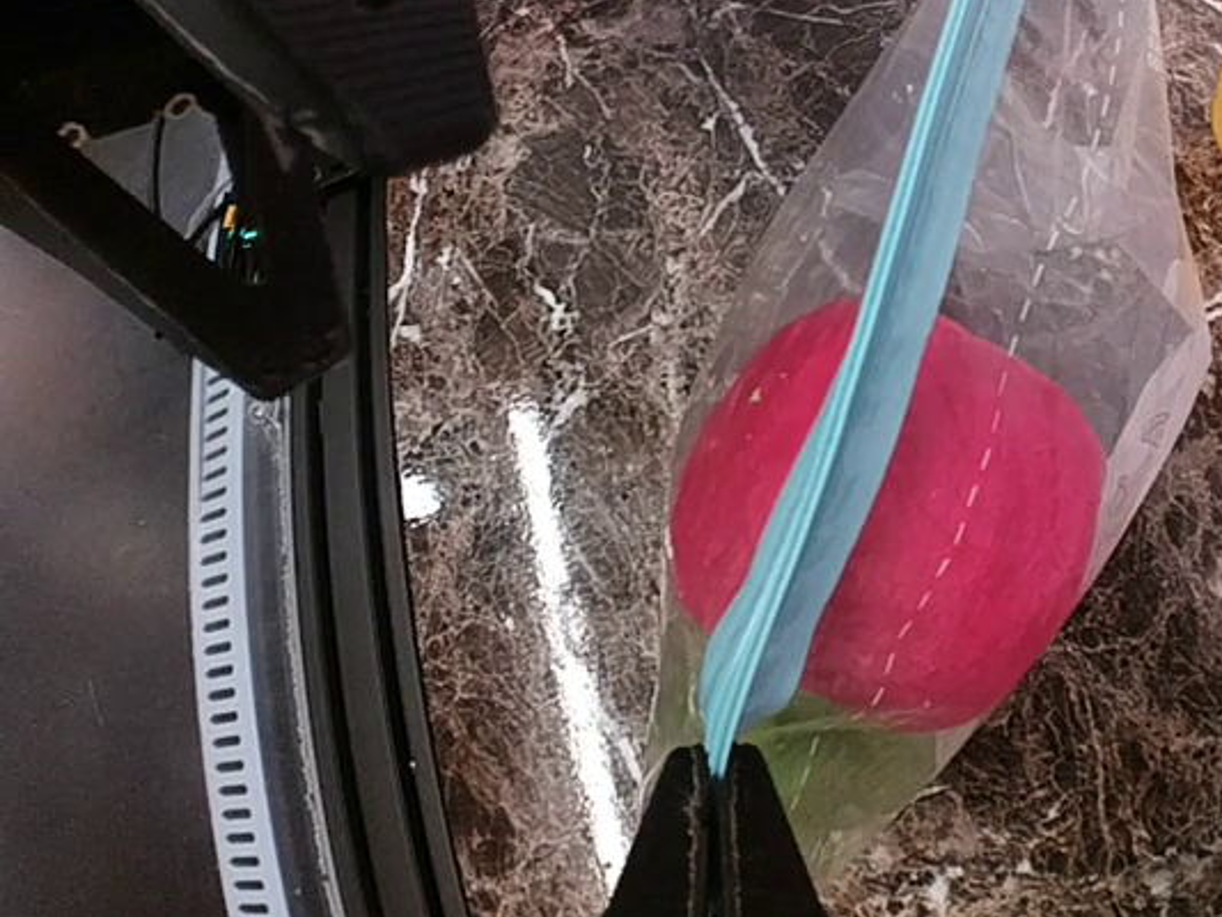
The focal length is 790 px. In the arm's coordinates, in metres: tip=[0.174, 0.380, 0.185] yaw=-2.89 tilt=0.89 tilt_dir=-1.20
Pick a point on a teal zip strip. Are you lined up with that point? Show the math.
Teal zip strip: at (762, 640)
Going straight down, the gripper lands at: (795, 742)
Gap right in the image ≈ 0.007 m, after correcting for the viewing angle (in raw pixels, the point is left of the landing spot)
Gap up in the image ≈ 0.017 m
Image right, in the arm's axes = (cos(yaw), sin(yaw)) = (cos(-2.89), sin(-2.89)) = (-0.969, -0.249)
Image up, in the arm's axes = (-sin(yaw), cos(yaw)) = (0.249, -0.969)
Move = gap right × image right + gap up × image up = 0.007 × (-0.969, -0.249) + 0.017 × (0.249, -0.969) = (-0.003, -0.018) m
Target = tip + move = (0.174, 0.380) + (-0.003, -0.018) = (0.171, 0.362) m
Length of the move = √((-0.003)² + (-0.018)²) = 0.018 m
Lined up (within 0.02 m)? 0.018 < 0.02, so yes
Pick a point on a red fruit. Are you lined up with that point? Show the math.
Red fruit: at (966, 574)
Going straight down, the gripper lands at: (795, 742)
Gap right in the image ≈ 0.035 m
Gap up in the image ≈ 0.026 m
Image right, in the arm's axes = (cos(yaw), sin(yaw)) = (cos(-2.89), sin(-2.89)) = (-0.969, -0.249)
Image up, in the arm's axes = (-sin(yaw), cos(yaw)) = (0.249, -0.969)
Move = gap right × image right + gap up × image up = 0.035 × (-0.969, -0.249) + 0.026 × (0.249, -0.969) = (-0.027, -0.034) m
Target = tip + move = (0.174, 0.380) + (-0.027, -0.034) = (0.147, 0.346) m
Length of the move = √((-0.027)² + (-0.034)²) = 0.043 m
Lined up (within 0.02 m)? 0.043 ≥ 0.02, so no
